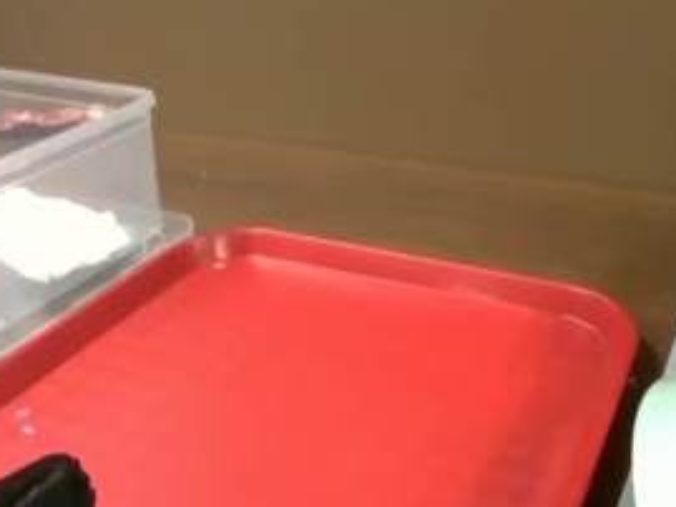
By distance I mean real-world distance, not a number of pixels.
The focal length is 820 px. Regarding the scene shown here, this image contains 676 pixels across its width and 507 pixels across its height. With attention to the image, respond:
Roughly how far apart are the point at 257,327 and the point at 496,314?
135 millimetres

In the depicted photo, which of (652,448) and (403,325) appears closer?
(652,448)

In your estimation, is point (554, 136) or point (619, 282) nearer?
point (619, 282)

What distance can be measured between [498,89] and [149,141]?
10.45 inches

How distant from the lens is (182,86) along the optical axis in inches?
30.51

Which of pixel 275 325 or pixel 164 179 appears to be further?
pixel 164 179

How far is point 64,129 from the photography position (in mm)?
618

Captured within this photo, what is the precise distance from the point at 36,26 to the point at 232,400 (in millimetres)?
546

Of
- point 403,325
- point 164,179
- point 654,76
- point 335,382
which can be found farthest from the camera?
point 164,179

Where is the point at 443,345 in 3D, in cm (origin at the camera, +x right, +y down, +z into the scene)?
(5.9, 5.0, 44.4)

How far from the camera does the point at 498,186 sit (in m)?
0.628

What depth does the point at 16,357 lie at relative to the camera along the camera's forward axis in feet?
1.494

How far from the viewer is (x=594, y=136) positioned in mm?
607

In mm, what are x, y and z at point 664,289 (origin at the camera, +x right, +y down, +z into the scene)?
(199, 23, 474)

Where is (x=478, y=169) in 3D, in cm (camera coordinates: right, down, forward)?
(11.7, -6.9, 66.1)

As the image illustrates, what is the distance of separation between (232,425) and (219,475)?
0.034m

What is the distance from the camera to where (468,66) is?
0.630 m

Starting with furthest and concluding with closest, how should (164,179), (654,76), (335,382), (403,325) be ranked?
(164,179) > (654,76) > (403,325) > (335,382)

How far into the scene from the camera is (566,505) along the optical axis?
12.71 inches

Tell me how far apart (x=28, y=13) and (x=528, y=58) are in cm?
49.2

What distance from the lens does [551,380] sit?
0.407 m

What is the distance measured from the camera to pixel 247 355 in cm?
45.8

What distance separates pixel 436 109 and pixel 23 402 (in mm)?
374
